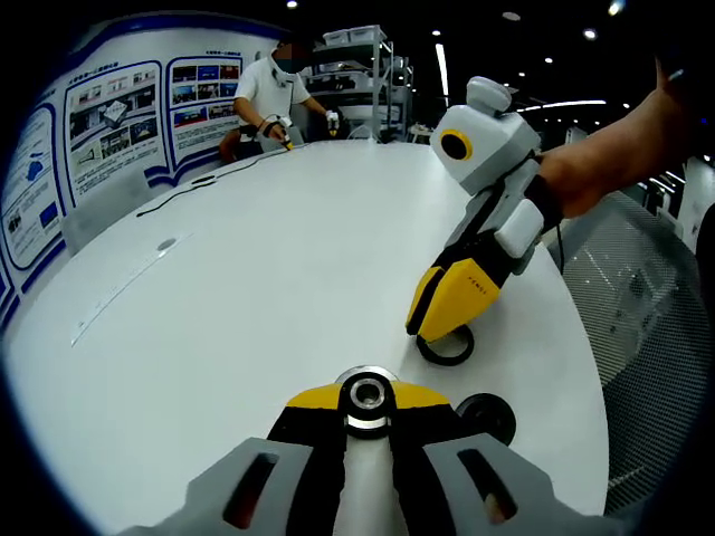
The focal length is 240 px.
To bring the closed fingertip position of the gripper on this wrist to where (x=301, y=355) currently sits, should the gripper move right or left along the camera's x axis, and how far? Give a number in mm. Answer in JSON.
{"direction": "left", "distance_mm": 48}

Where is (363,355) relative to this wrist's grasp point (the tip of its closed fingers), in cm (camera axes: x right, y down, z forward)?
(-0.2, -0.1, 4.6)

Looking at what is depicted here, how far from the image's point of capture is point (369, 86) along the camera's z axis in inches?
72.06

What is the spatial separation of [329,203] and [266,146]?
117.5 cm

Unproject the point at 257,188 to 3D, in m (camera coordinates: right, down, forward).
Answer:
(-0.257, -0.212, 0.515)

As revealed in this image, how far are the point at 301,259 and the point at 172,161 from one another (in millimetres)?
2204

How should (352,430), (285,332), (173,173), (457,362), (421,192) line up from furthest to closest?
(173,173) → (421,192) → (285,332) → (457,362) → (352,430)

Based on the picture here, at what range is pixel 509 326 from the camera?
0.582 ft

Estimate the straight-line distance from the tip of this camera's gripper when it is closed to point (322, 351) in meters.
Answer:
0.058

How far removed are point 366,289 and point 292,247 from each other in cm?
11.9

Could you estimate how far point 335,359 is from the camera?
0.522 feet

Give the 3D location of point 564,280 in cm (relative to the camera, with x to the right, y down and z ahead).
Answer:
(29.1, 0.9, 24.8)

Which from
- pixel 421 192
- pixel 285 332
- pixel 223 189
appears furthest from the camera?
pixel 223 189

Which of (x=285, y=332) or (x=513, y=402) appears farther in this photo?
(x=285, y=332)

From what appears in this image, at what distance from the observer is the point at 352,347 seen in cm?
16.7

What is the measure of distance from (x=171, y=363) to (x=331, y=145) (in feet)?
4.364

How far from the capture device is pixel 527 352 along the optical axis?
0.503ft

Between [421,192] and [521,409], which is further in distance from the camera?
[421,192]

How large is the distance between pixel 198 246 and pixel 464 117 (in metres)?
0.362

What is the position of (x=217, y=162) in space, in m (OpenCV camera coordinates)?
(-1.487, -1.148, 1.901)

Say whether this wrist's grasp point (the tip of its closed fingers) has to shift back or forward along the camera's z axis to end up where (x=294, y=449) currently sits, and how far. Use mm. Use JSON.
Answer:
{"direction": "back", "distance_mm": 64}

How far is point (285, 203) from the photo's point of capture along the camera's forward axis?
40.7cm

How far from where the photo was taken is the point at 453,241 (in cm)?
17.1

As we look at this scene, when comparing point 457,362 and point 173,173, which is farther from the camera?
point 173,173

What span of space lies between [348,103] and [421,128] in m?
2.370

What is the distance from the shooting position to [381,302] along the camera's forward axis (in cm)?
20.6

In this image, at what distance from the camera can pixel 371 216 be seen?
1.161 ft
